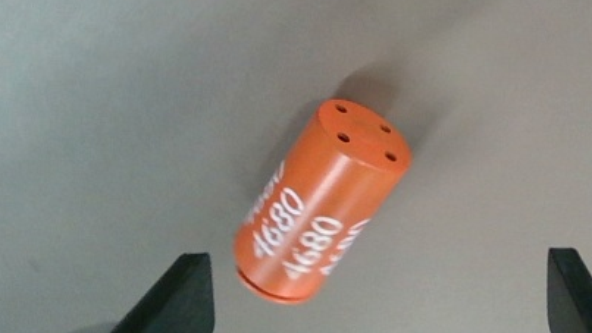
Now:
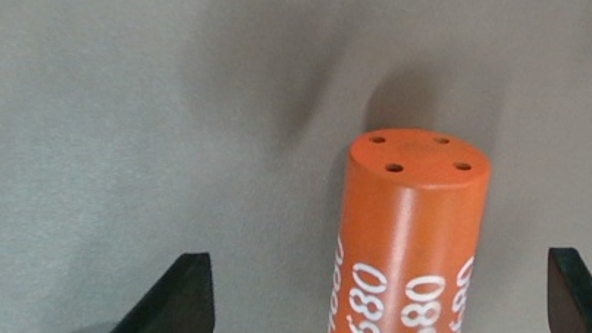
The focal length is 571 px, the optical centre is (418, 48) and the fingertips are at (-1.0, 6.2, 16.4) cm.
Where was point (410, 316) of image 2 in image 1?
[307, 239]
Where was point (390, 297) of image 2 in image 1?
[300, 220]
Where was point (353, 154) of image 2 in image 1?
[319, 113]
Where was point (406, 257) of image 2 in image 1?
[322, 200]
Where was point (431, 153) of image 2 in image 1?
[374, 136]
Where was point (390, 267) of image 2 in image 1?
[308, 201]
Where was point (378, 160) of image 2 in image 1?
[335, 126]
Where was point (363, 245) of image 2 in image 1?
[297, 178]
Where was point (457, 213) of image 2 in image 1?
[371, 187]
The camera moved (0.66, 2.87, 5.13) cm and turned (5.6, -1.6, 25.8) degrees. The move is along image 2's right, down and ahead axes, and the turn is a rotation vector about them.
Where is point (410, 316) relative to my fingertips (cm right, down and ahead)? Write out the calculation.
Match in image 1: (307, 239)
Lens distortion: small
Corrected for the turn = (307, 239) rotated by (-5.6, 1.6, -25.8) degrees = (429, 328)
Parallax in x = 429 - 410 = 19 px
Pixels from centre = 429 - 418 = 11 px
Depth = (focal length × move right - pixels from centre × move ahead) / parallax = (571 × 0.66 - 11 × 5.13) / 19 = (376.86 - 56.43) / 19 = 320.43 / 19 = 16.9 cm
Right of the camera = (x - centre x) × depth / focal length = (410 - 418) × 16.9 / 571 = -0.2 cm
Down from the camera = (y - centre y) × depth / focal length = (316 - 48) × 16.9 / 571 = 7.9 cm
Offset = (right, down, depth) - fingertips = (-0.2, 7.9, 16.9) - (-1.0, 6.2, 16.4) = (0.8, 1.7, 0.5) cm
Between the fingers? no
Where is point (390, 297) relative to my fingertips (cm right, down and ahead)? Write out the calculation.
Match in image 1: (300, 220)
Lens distortion: small
Corrected for the turn = (300, 220) rotated by (-5.6, 1.6, -25.8) degrees = (414, 313)
Parallax in x = 414 - 390 = 24 px
Pixels from centre = 414 - 418 = -4 px
Depth = (focal length × move right - pixels from centre × move ahead) / parallax = (571 × 0.66 - (-4) × 5.13) / 24 = (376.86 - (-20.52)) / 24 = 397.38 / 24 = 16.6 cm
Right of the camera = (x - centre x) × depth / focal length = (390 - 418) × 16.6 / 571 = -0.8 cm
Down from the camera = (y - centre y) × depth / focal length = (297 - 48) × 16.6 / 571 = 7.2 cm
Offset = (right, down, depth) - fingertips = (-0.8, 7.2, 16.6) - (-1.0, 6.2, 16.4) = (0.2, 1.0, 0.2) cm
Between the fingers? maybe
